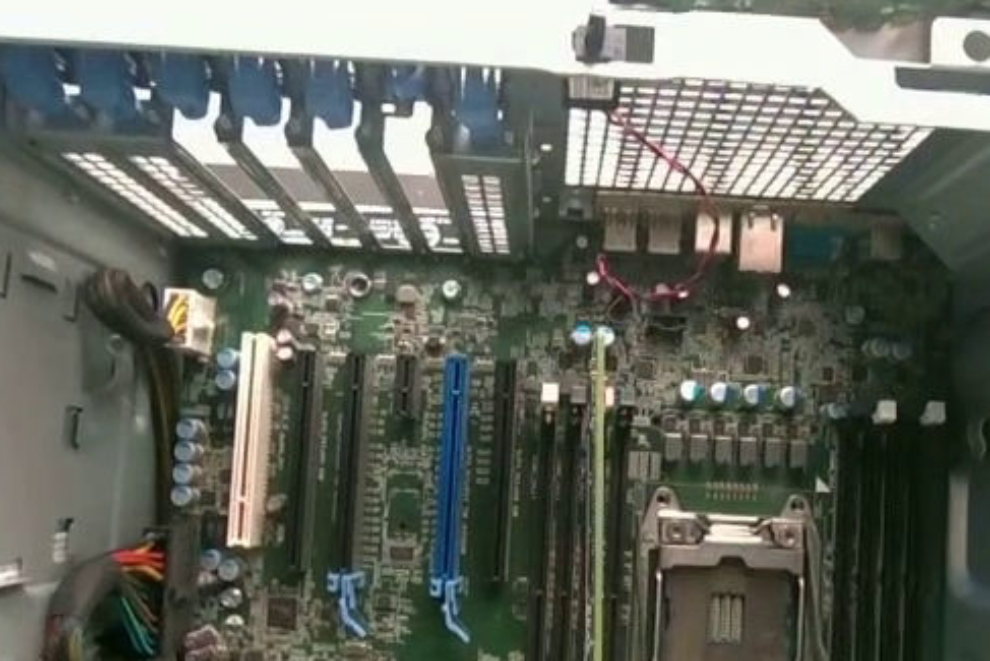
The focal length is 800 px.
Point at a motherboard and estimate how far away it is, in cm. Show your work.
Position in the image: (503, 501)
Endpoints: (205, 574), (939, 532)
Apparent span = sqrt((939 - 205)**2 + (574 - 532)**2) = 735 px
Actual span ~ 30.4 cm
Depth = focal length * actual span / apparent span = 800 * 30.4 / 735 = 33.1 cm
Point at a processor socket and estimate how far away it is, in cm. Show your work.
Position in the image: (728, 623)
Endpoints: (638, 609), (818, 621)
Apparent span = sqrt((818 - 638)**2 + (621 - 609)**2) = 180 px
Actual span ~ 7.5 cm
Depth = focal length * actual span / apparent span = 800 * 7.5 / 180 = 33.3 cm
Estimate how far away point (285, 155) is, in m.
0.241
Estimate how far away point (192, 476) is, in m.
0.325
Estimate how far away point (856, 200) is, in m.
0.301
